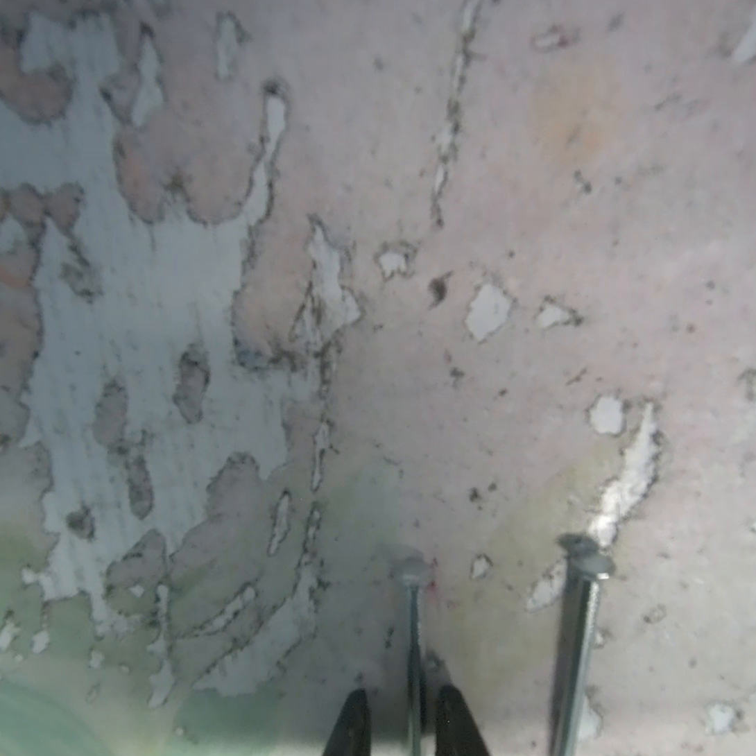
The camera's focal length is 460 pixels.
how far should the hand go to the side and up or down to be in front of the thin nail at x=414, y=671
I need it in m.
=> right by 0.003; up by 0.007
